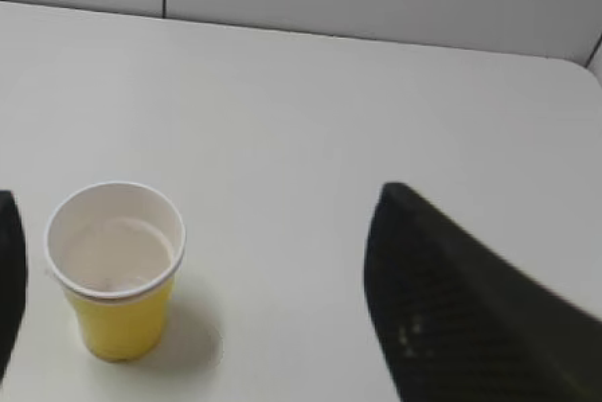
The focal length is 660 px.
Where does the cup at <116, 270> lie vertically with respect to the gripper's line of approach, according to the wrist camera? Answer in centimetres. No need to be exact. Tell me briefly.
Estimate: 18cm down.
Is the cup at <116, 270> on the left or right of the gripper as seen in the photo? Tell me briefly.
Looks like left.
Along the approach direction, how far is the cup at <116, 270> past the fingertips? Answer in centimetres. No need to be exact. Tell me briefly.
The cup at <116, 270>: 21cm.
